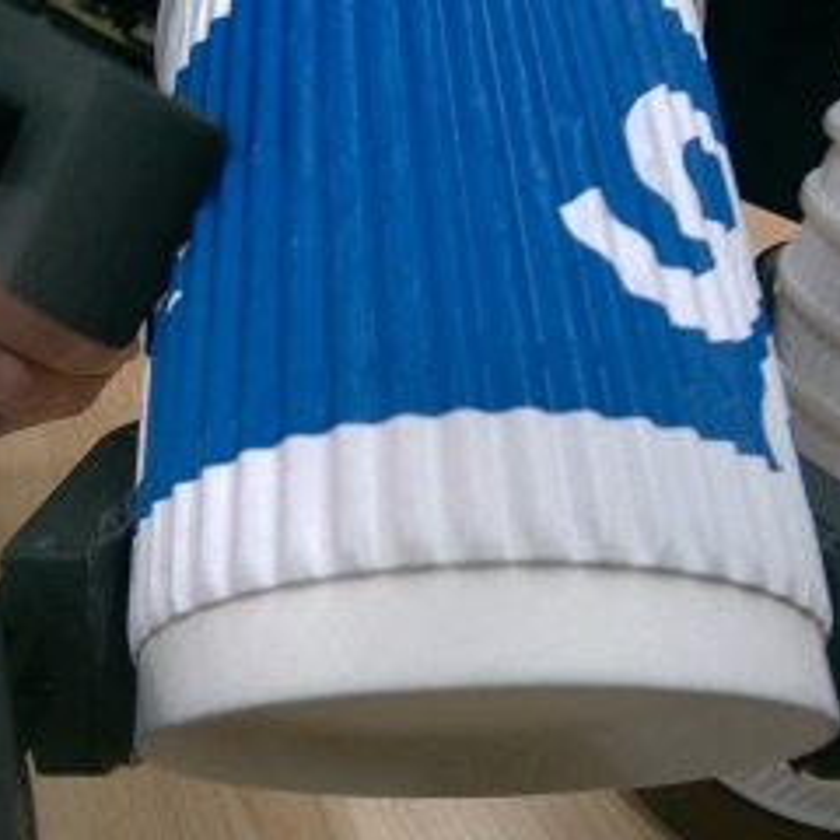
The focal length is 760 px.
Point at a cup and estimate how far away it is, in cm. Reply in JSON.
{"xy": [449, 351], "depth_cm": 5.7}
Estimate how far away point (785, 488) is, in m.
0.062
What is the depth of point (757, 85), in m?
1.325
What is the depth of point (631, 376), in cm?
5.8
